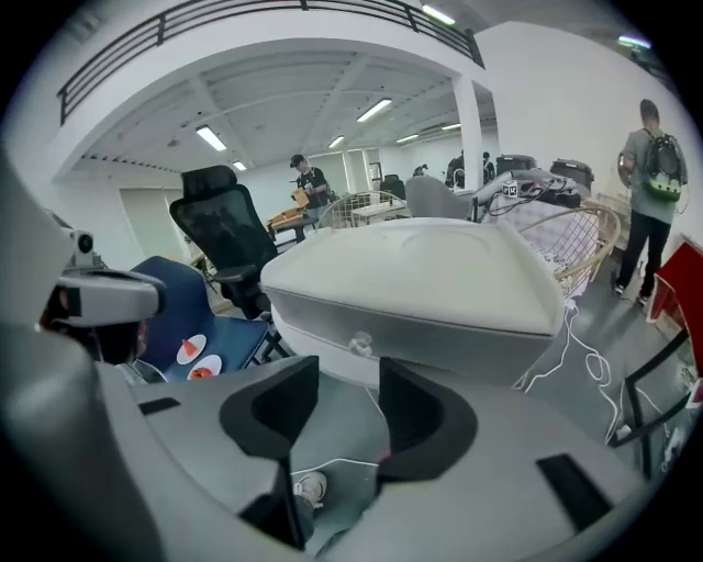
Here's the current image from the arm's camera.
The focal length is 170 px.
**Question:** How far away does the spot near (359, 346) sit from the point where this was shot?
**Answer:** The distance from the camera to the spot near (359, 346) is 0.116 metres.

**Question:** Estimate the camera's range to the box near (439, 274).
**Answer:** The distance from the camera to the box near (439, 274) is 0.108 metres.

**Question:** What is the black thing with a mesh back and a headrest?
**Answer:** An office chair

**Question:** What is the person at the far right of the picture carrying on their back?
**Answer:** A backpack

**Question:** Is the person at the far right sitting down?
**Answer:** No, that person is standing.

